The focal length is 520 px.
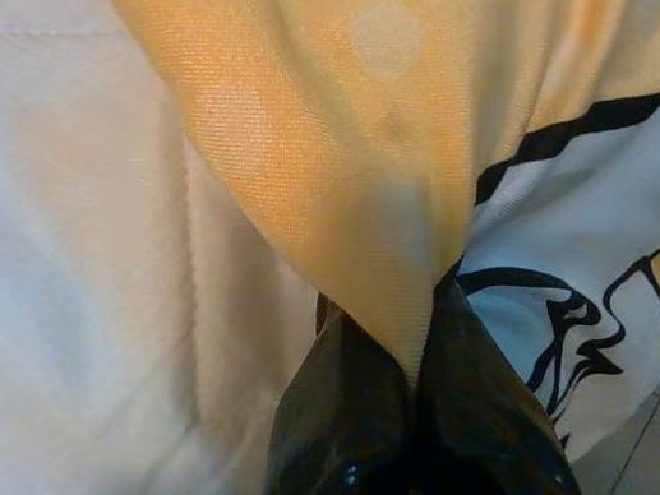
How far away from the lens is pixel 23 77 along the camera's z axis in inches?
4.15

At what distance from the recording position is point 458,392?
0.060 m

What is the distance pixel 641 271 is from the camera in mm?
161

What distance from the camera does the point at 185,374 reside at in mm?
101

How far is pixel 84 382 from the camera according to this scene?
0.320ft

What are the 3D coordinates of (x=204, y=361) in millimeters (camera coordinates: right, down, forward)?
(-25, 23, 103)

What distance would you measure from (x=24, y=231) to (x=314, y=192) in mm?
67

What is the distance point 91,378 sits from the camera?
0.098 metres

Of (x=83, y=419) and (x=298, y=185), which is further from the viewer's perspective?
(x=83, y=419)

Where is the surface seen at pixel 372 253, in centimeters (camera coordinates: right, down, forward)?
(0.5, 0.1, 6.5)

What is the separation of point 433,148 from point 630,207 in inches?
3.46

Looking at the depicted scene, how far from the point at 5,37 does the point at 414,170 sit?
0.091 metres

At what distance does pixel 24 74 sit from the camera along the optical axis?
4.15 inches

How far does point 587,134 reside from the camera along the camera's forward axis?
0.359ft

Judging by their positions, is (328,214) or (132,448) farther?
(132,448)

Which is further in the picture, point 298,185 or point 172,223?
point 172,223

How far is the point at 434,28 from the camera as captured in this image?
73 mm

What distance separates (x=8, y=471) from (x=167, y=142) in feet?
0.217

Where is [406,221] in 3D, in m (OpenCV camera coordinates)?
(0.010, -0.003, 0.067)

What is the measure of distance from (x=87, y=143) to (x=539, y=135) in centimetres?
8.9
